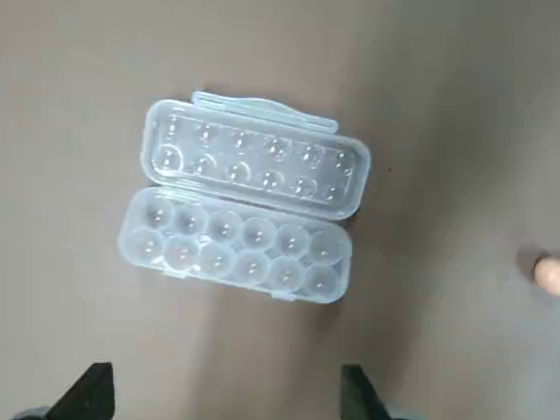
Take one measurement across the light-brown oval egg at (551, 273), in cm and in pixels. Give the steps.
Real size ≈ 5.1 cm
Edge pixels: (551, 256), (551, 292)
Apparent size = 292 - 256 = 36 px
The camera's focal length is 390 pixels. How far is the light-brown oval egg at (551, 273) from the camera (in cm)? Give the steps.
Distance from the camera = focal length · real size / apparent size = 390 · 5.1 / 36 = 55.2 cm
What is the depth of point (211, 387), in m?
0.61
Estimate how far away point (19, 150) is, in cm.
53.9
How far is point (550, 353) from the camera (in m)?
0.58
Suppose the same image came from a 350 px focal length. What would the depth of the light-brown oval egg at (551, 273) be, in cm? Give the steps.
Distance from the camera = focal length · real size / apparent size = 350 · 5.1 / 36 = 49.6 cm
